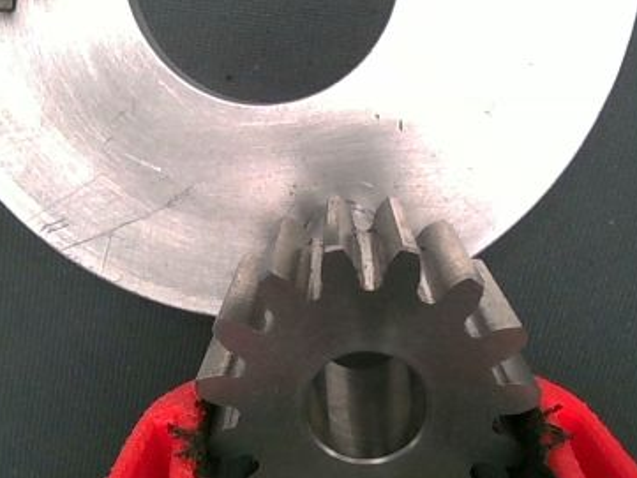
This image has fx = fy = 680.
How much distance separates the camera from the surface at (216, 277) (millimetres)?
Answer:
141 millimetres
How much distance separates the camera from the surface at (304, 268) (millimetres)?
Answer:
87 millimetres
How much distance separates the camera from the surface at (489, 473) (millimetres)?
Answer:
156 millimetres
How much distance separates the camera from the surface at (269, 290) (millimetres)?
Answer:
80 millimetres
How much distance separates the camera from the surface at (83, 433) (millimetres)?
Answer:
155 millimetres
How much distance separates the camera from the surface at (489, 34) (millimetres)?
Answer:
129 millimetres
